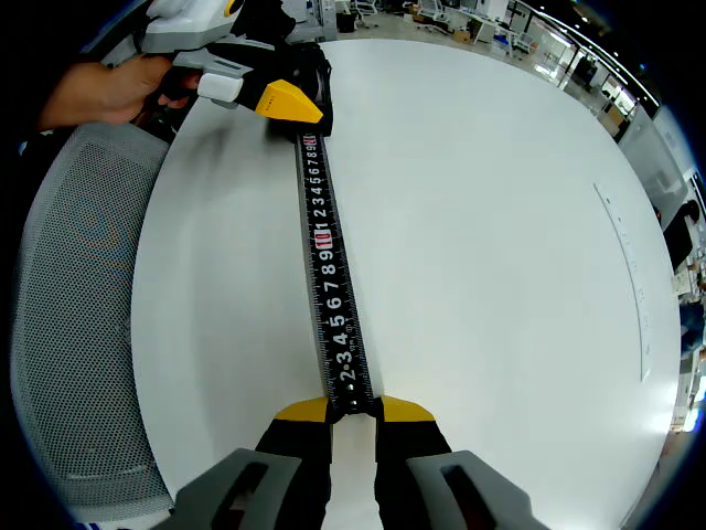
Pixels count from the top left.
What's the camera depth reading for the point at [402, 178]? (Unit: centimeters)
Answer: 16.2 centimetres
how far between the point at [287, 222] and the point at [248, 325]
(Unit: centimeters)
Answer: 7.4 centimetres
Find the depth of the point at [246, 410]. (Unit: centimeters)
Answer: 12.3 centimetres
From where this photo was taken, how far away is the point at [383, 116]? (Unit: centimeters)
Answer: 18.3 centimetres
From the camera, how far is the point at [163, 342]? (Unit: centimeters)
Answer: 13.3 centimetres
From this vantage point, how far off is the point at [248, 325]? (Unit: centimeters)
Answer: 13.7 centimetres
